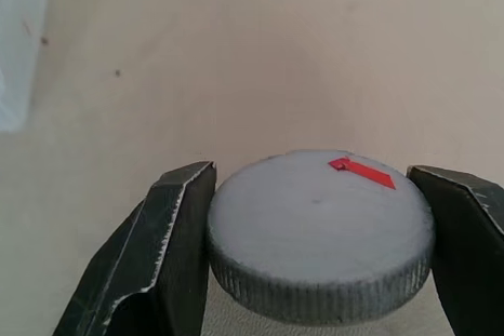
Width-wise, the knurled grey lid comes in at 4.2cm.
